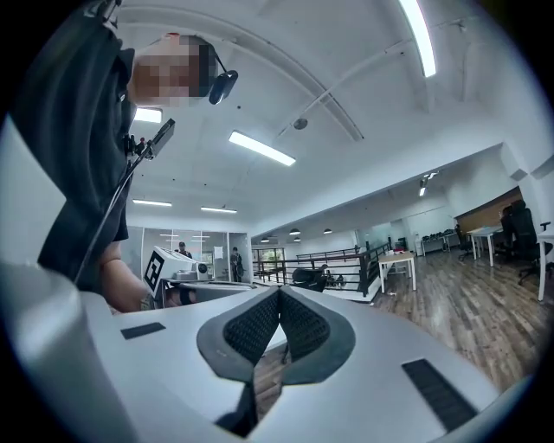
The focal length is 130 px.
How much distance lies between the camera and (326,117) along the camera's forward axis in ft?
6.763

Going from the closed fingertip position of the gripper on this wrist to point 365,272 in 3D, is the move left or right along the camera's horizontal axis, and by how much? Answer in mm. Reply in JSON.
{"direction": "right", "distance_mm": 1752}

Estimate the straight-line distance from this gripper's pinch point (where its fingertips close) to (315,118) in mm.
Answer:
2928

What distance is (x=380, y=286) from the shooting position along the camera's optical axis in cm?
258.3

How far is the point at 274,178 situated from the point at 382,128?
326.5cm

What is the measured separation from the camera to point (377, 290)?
2399mm

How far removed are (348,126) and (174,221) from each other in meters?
5.895

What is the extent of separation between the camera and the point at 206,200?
4848mm

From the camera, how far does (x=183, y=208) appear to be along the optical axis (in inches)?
167.84

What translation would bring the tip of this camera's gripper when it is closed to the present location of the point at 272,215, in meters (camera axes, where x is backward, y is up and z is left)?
(-4.710, 0.252, 0.298)

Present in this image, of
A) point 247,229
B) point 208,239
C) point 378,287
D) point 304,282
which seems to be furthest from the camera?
point 247,229

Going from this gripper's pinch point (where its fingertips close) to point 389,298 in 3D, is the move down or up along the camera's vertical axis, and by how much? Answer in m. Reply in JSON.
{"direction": "down", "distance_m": 1.489}

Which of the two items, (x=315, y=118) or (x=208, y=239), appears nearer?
(x=315, y=118)

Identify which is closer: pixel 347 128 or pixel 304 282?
pixel 304 282

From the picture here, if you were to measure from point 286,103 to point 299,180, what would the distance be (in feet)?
7.339

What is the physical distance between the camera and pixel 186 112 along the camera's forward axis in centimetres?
164.3

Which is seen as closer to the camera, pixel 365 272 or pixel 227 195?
pixel 365 272

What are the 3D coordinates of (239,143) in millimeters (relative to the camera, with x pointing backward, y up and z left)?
(-1691, 1137, 598)

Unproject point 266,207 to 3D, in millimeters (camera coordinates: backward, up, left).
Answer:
(-5171, 561, 571)

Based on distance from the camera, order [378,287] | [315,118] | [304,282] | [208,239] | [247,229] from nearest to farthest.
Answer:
[304,282] < [315,118] < [378,287] < [208,239] < [247,229]

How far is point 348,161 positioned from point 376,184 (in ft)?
2.921

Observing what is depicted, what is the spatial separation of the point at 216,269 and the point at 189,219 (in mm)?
2197

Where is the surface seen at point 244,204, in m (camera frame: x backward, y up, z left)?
(-5.891, 0.769, 1.661)

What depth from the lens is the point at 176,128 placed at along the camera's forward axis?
73.68 inches

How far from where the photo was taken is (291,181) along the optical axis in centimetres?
414.8

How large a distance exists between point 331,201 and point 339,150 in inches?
51.04

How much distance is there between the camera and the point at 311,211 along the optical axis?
3.444m
